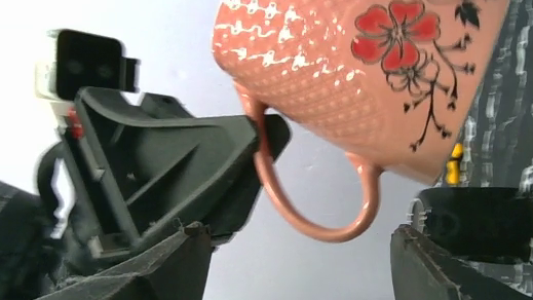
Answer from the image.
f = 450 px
(1) The mug is on the left or the right of the end effector?
Solution: right
(2) How much does the wrist need to advance for the fingertips to be even with the mug, in centimeters? Roughly is fine.
Solution: 5
(3) What distance separates the handle from the camera, in centimeters? Roughly is fine.
Solution: 19
